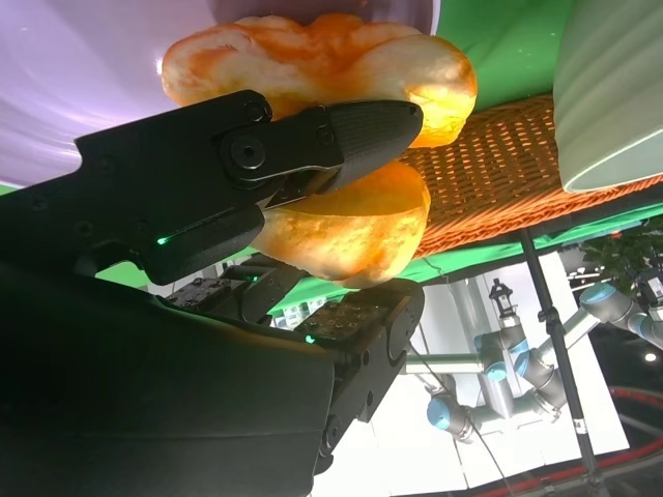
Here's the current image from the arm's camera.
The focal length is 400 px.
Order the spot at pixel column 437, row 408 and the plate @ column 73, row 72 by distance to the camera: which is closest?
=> The plate @ column 73, row 72, by the look of it.
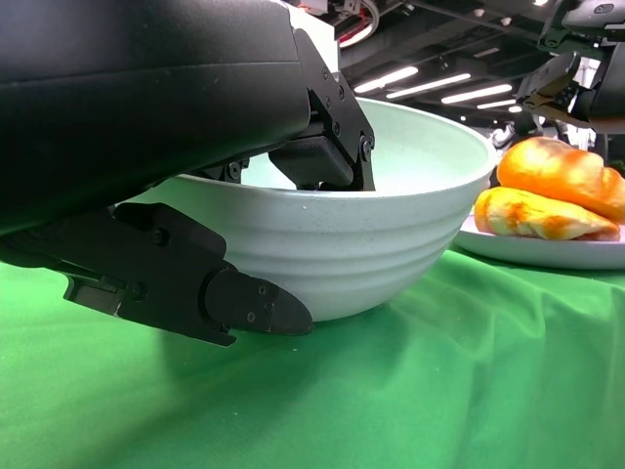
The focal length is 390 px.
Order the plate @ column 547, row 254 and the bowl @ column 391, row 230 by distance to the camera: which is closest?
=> The bowl, by the look of it.
